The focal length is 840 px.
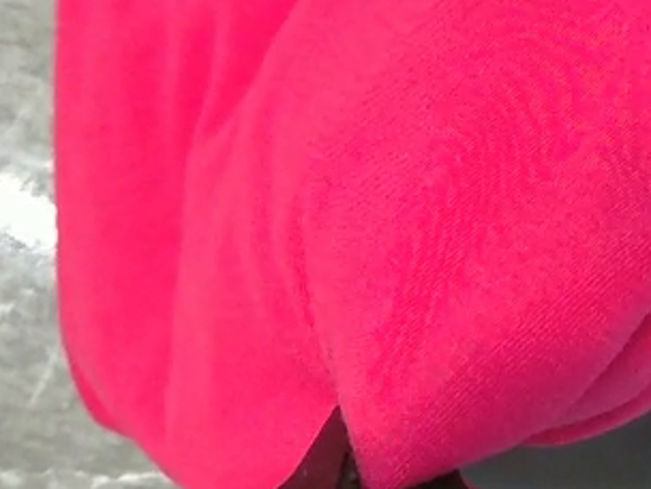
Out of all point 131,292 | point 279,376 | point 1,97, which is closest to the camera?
point 279,376

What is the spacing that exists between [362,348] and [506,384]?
0.063ft

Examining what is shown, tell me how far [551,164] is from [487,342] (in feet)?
0.08

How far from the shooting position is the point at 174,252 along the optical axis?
0.24 m

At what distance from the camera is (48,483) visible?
1.059 feet

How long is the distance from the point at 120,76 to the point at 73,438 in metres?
0.15

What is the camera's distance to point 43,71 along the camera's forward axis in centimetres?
28.8

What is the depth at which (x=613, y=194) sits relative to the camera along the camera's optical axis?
0.10 meters

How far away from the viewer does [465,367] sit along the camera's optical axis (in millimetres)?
102

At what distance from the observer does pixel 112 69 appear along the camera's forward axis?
0.773 ft

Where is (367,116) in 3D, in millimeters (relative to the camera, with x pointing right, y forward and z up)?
(6, 126, 19)

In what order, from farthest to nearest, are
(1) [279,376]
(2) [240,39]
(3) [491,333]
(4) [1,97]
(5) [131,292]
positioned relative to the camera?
(4) [1,97]
(5) [131,292]
(2) [240,39]
(1) [279,376]
(3) [491,333]

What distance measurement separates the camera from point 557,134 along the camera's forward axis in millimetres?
108

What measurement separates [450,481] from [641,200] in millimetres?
42

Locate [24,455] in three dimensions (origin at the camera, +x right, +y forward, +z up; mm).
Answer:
(-112, 322, -79)

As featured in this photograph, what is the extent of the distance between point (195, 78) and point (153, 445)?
106mm

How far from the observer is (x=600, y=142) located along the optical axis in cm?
10.4

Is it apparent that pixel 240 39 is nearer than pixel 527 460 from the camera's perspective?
Yes

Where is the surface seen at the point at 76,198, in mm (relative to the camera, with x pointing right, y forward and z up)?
(-69, 245, 12)

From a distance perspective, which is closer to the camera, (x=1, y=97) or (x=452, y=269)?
(x=452, y=269)

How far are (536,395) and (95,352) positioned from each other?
6.93 inches

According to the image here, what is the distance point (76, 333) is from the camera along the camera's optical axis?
0.26 meters

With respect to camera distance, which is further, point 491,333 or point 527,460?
point 527,460
